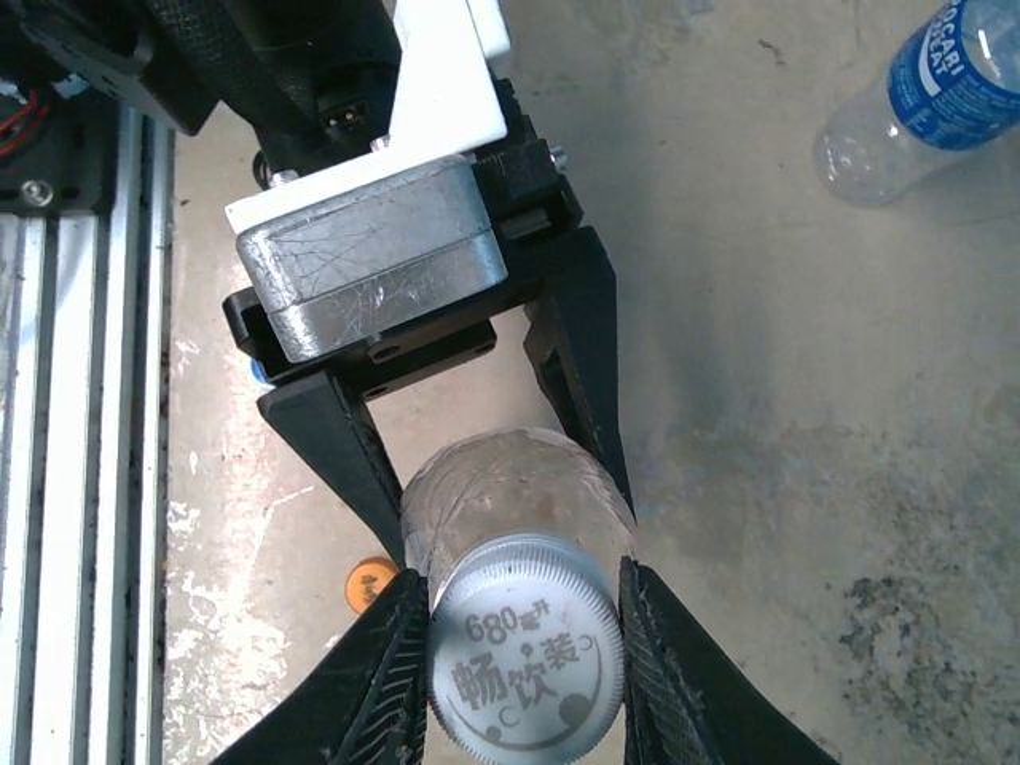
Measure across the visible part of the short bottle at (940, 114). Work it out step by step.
True size: about 5.8 cm
Edge pixels: (891, 61), (972, 149)
Size in pixels = sqrt((972 - 891)^2 + (149 - 61)^2) = 120 px
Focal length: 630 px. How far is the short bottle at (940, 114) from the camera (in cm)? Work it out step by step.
Distance = focal length * true size / size in pixels = 630 * 5.8 / 120 = 30.4 cm
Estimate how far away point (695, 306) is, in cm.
36.6
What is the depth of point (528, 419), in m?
0.35
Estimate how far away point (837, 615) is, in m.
0.34
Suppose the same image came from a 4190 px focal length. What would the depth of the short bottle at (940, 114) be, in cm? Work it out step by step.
Distance = focal length * true size / size in pixels = 4190 * 5.8 / 120 = 202.5 cm
